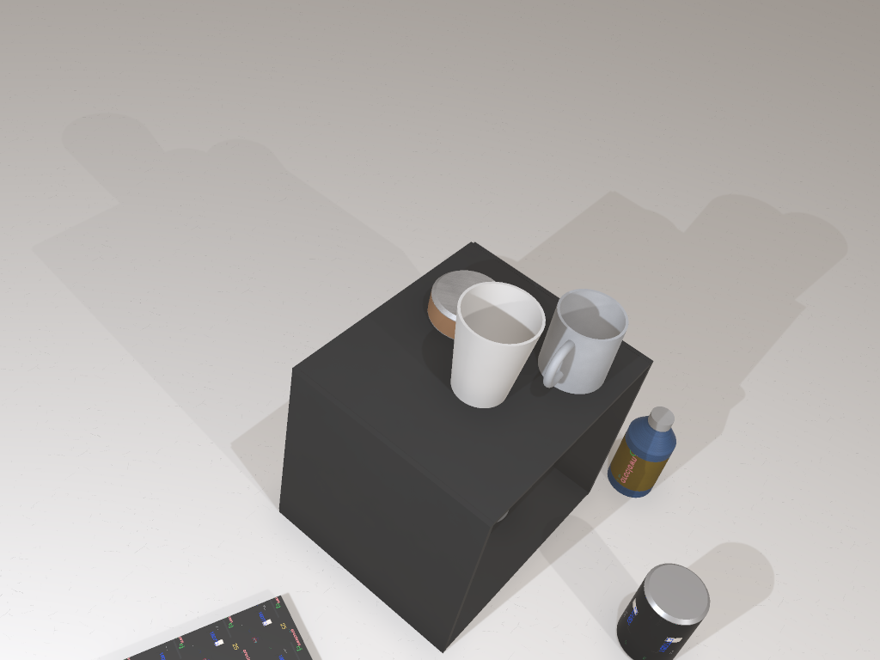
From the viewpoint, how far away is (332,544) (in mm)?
1140

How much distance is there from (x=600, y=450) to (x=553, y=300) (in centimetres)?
21.1

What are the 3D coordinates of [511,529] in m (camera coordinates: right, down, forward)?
(0.088, 0.246, 1.219)

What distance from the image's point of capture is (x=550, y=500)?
1260mm

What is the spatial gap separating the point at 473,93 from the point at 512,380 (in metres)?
1.04

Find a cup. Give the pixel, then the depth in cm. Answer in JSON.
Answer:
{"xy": [487, 360], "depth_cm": 94.8}

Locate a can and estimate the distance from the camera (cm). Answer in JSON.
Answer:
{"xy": [663, 613], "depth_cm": 105.6}

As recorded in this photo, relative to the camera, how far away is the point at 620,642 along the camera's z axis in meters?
1.14

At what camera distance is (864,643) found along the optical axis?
1200 mm

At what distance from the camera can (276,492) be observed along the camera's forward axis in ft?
3.96

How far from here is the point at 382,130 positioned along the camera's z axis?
176.2 centimetres

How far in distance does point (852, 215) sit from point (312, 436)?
1.23m

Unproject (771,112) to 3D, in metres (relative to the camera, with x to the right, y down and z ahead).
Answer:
(0.681, -0.448, 2.037)

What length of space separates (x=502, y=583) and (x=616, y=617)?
0.14 m

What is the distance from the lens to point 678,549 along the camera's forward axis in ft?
4.10

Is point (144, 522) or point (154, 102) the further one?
point (154, 102)

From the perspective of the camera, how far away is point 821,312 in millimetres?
1619

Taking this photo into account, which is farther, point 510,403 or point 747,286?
point 747,286

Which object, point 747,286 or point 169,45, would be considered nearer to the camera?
point 747,286
